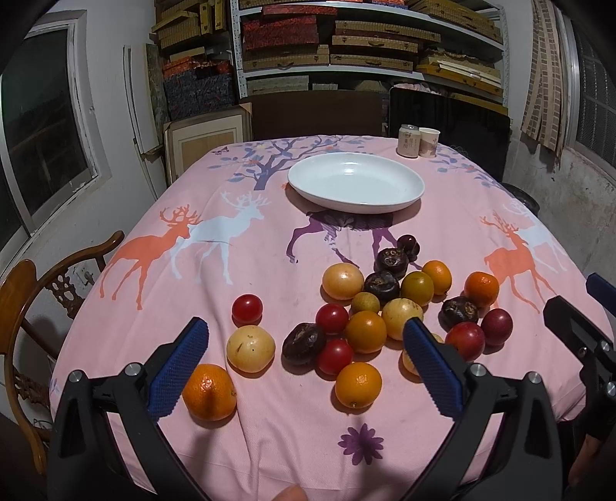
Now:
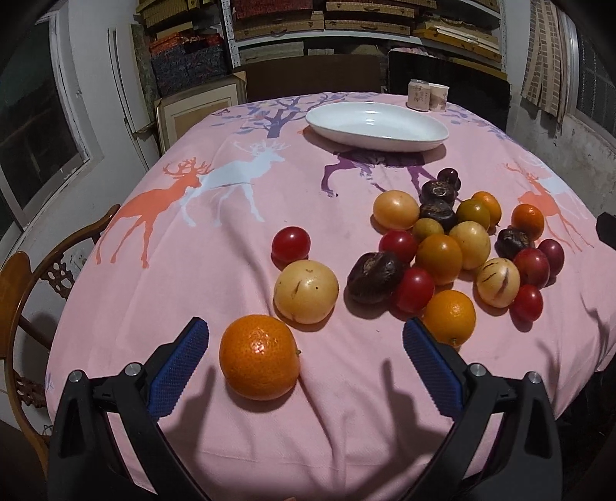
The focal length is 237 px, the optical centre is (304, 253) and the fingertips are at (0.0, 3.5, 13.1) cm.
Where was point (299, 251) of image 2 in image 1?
[252, 316]
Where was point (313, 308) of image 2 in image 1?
[249, 363]
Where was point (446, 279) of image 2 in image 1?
[371, 349]
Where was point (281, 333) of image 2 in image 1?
[221, 379]
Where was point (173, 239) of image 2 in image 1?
[163, 288]
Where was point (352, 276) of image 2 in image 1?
[286, 341]
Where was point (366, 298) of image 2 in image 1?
[293, 360]
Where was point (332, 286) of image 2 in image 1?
[266, 349]
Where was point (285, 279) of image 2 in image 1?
[232, 340]
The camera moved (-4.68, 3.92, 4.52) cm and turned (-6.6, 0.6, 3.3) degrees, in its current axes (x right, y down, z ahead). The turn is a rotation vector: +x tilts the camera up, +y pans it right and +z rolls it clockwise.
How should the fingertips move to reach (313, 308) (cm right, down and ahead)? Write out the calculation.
Same point in image 1: (249, 363)
Lens distortion: too large to triangulate
Depth by eye: about 13.8 cm
Right of the camera = (x - centre x) * depth / focal length = (313 - 304) * 13.8 / 237 = 0.5 cm
Down from the camera = (y - centre y) * depth / focal length = (308 - 253) * 13.8 / 237 = 3.2 cm
From the fingertips = (right, down, depth) - fingertips = (0.5, 3.2, 13.8) - (0.0, 3.5, 13.1) = (0.5, -0.3, 0.7) cm
If I closed now, would that point be between the fingertips? maybe
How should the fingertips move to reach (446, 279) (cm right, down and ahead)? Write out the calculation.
Same point in image 1: (371, 349)
Lens distortion: too large to triangulate
Depth by eye: about 15.0 cm
Right of the camera: about 10.4 cm
Down from the camera: about 1.9 cm
From the fingertips = (right, down, depth) - fingertips = (10.4, 1.9, 15.0) - (0.0, 3.5, 13.1) = (10.4, -1.6, 1.9) cm
If I closed now, would that point be between the fingertips? no
